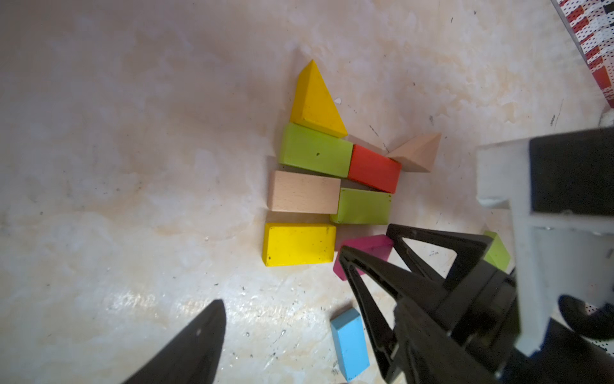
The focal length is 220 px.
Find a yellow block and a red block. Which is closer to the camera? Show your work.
Yellow block: at (297, 244), depth: about 17.5 cm
Red block: at (374, 170), depth: about 20.1 cm
Compare the depths: 17.5 < 20.1
Closer to the camera: yellow block
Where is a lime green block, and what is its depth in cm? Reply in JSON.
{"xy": [314, 151], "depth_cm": 17.5}
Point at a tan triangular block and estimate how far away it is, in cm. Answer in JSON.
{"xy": [416, 154], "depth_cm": 20.3}
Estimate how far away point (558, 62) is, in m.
0.37
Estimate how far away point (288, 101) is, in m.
0.18
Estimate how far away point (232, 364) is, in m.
0.17
